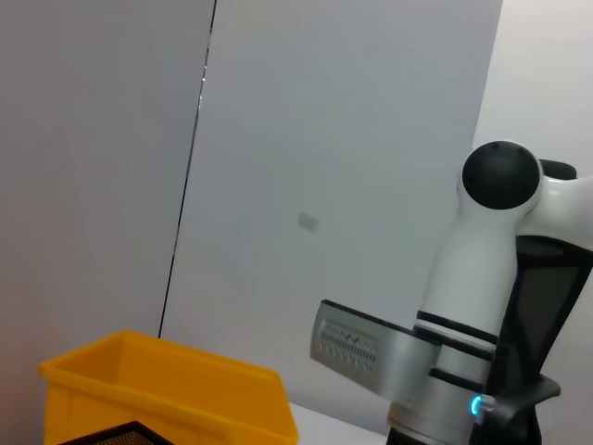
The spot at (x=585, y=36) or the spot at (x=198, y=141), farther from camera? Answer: The spot at (x=585, y=36).
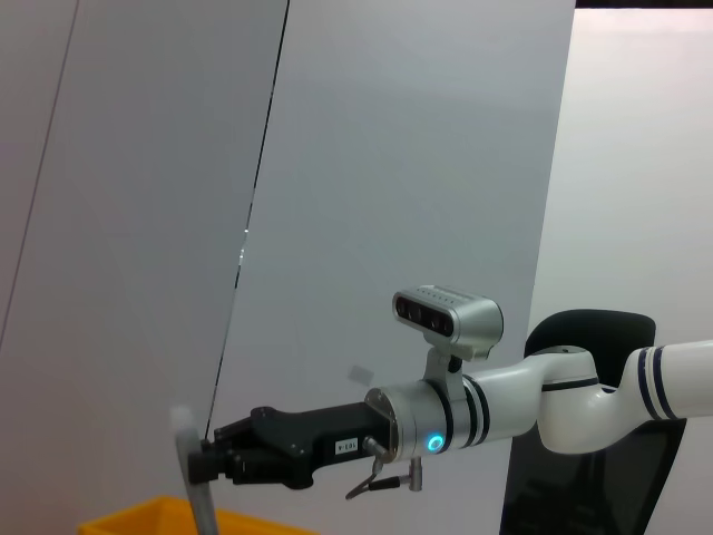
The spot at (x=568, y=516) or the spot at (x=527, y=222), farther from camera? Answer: The spot at (x=568, y=516).
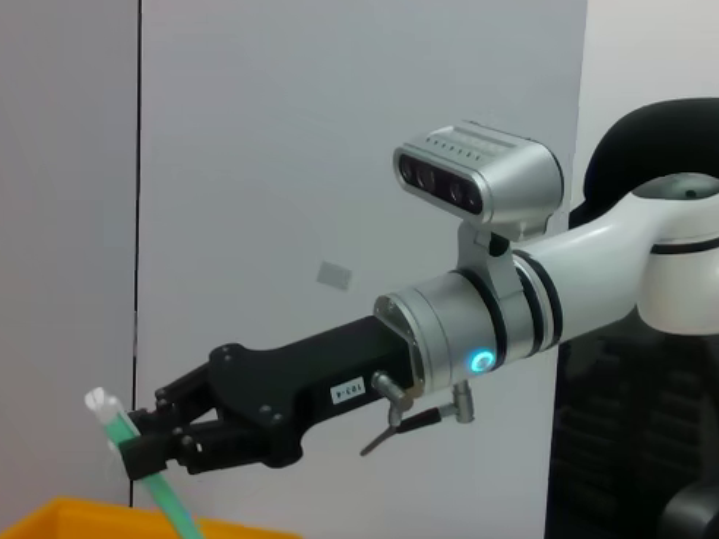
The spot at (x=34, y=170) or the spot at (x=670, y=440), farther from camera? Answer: The spot at (x=670, y=440).
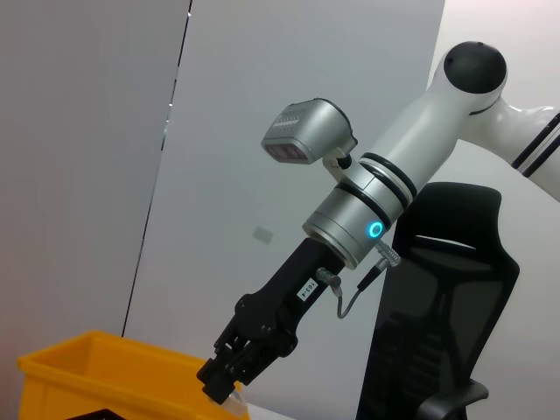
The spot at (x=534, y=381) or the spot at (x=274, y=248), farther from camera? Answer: The spot at (x=534, y=381).
